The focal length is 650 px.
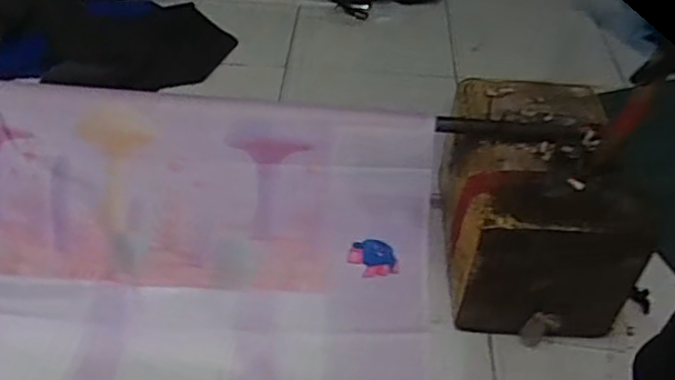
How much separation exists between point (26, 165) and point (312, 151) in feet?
1.425

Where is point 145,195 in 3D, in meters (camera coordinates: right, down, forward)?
(-0.298, 0.008, 1.005)

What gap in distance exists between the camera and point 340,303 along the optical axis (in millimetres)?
997

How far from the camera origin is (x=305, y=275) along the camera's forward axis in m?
1.003

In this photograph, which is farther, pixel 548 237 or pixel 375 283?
pixel 375 283

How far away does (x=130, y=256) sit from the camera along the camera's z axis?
3.252 feet

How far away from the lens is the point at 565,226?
85.6cm

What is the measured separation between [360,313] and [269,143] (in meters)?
0.297

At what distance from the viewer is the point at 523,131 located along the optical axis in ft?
3.354

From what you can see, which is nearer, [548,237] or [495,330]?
[548,237]

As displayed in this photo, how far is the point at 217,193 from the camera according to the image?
1.011 m

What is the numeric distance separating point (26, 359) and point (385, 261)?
21.49 inches

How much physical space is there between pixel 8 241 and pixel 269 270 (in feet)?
1.293

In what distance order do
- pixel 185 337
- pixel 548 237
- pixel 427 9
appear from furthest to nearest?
1. pixel 427 9
2. pixel 185 337
3. pixel 548 237

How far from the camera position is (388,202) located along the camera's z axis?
1026 millimetres

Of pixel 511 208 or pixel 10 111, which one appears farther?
pixel 10 111

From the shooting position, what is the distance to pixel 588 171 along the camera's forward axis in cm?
92.1

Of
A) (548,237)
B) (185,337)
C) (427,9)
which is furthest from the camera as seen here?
(427,9)

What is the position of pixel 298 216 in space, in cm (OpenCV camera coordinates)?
(-6.2, 4.1, 101.0)

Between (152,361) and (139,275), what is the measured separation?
136 mm

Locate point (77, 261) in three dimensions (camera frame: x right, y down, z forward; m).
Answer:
(-0.393, 0.108, 0.976)

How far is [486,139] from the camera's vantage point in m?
0.995

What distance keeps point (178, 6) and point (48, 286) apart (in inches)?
38.94
